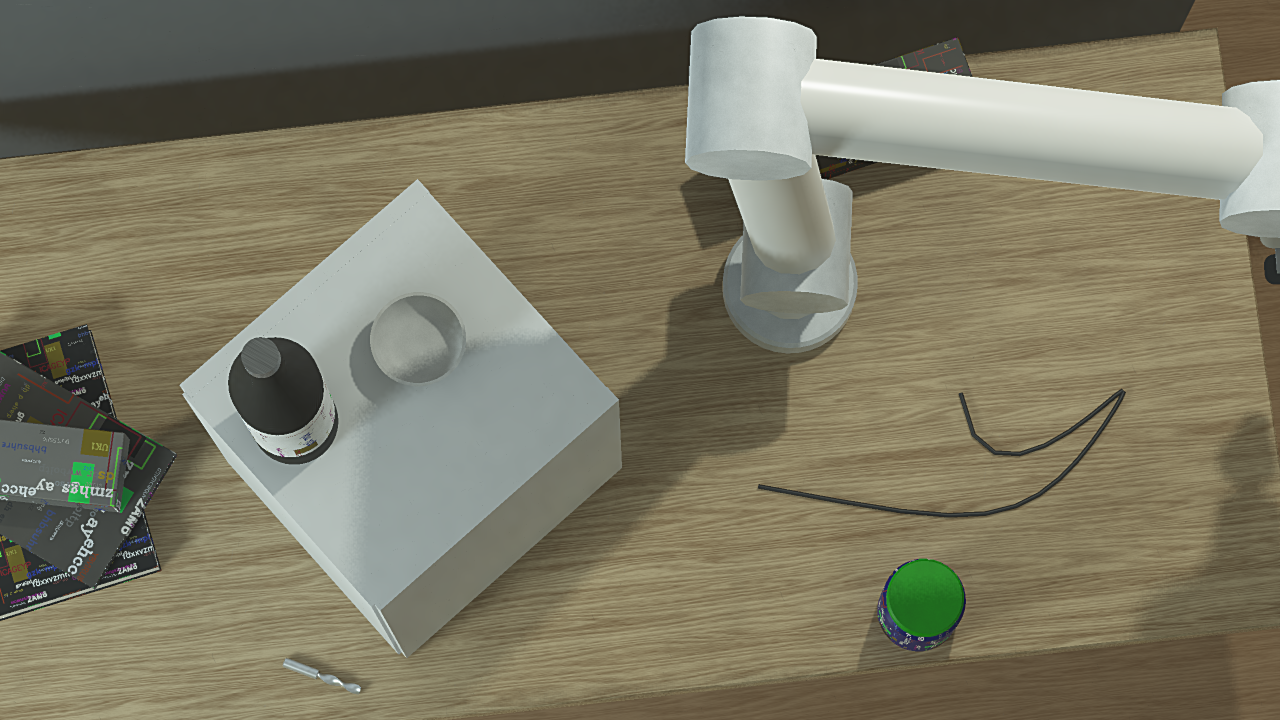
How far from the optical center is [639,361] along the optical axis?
3685mm

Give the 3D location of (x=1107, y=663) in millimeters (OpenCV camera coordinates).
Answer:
(528, 343, 4280)

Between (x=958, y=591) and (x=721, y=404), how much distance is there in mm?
313

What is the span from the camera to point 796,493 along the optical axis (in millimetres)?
3655

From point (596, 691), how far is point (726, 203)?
496 mm

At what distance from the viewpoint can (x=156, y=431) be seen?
3673 millimetres

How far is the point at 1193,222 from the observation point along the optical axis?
3.71 meters

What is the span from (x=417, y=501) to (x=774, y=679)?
1.639ft

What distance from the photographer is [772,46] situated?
296.6cm

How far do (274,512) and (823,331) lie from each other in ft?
1.82

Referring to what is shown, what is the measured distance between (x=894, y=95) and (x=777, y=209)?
0.25 metres

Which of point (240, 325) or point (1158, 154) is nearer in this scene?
point (1158, 154)

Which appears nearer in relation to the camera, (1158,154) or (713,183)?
(1158,154)

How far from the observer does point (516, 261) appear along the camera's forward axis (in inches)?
145.83

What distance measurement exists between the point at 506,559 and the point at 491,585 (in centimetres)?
6.4

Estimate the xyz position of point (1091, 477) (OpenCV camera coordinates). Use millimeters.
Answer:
(436, 114, 3662)

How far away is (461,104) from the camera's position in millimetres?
4001

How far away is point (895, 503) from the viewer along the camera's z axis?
3.66 metres

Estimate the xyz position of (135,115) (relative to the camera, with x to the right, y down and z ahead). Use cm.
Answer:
(-52.0, -25.2, 390.3)

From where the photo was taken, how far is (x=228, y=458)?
356.0 cm
